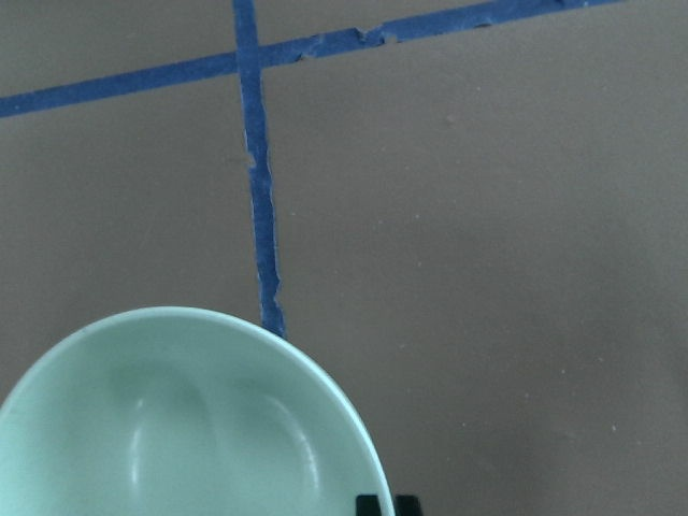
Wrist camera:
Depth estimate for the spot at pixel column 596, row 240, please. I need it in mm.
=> 187 mm
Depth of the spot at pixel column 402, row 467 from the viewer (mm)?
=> 192 mm
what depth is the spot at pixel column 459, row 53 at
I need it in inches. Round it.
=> 8 in
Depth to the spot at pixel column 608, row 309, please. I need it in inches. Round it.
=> 7 in
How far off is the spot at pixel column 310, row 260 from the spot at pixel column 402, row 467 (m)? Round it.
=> 0.09 m
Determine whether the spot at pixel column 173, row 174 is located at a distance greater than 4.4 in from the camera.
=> yes
